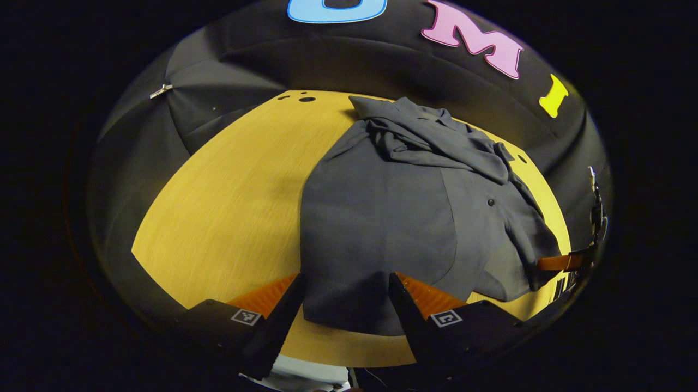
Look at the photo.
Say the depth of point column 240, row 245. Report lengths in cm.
roughly 16 cm

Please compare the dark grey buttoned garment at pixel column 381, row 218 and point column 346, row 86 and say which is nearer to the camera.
the dark grey buttoned garment at pixel column 381, row 218

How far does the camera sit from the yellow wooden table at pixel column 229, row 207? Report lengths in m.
roughly 0.19 m

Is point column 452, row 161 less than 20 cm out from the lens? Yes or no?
no

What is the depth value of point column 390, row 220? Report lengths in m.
roughly 0.19 m

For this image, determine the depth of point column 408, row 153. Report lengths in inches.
roughly 11 in

